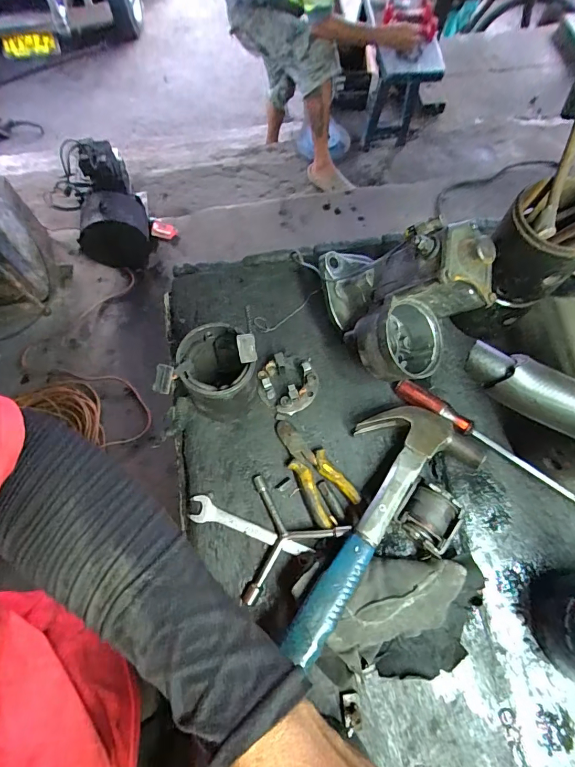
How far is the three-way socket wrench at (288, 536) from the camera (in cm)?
42.9
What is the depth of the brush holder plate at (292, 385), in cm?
49.0
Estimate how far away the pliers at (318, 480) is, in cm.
46.3
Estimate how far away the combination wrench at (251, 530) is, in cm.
44.5
